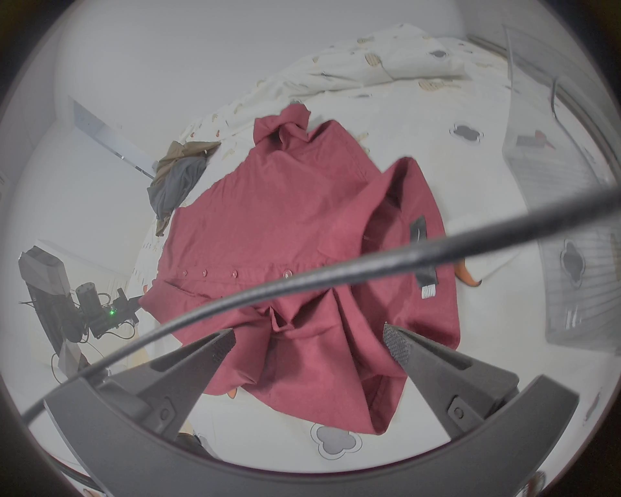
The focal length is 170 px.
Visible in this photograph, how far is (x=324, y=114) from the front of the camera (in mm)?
296

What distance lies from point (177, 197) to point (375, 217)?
2.425 ft

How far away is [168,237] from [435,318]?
66.4 centimetres

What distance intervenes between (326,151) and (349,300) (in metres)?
0.203

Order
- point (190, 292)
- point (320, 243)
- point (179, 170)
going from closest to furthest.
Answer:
point (320, 243)
point (190, 292)
point (179, 170)

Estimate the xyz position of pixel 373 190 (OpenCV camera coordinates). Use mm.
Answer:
(54, -51, 135)

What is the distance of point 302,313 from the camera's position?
14.3cm

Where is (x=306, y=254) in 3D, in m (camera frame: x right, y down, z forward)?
(-0.004, 0.006, 0.177)

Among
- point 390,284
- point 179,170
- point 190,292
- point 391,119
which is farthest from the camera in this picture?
point 179,170

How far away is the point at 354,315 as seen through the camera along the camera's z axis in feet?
0.377

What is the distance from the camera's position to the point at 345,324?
120 mm

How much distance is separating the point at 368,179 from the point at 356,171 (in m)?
0.020

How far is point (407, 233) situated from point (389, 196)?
0.137ft

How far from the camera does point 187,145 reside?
0.549 m

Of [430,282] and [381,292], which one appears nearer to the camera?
[430,282]

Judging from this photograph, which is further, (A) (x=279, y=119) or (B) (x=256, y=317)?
(A) (x=279, y=119)

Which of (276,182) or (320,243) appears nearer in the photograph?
(320,243)

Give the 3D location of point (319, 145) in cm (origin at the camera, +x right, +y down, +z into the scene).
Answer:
(1.4, -15.8, 23.2)

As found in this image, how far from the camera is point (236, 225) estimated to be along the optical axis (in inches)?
10.51

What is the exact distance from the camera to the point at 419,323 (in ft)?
0.325

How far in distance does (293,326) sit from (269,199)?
0.598ft

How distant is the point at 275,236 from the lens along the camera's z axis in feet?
0.690

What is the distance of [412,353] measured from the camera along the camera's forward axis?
0.208 ft
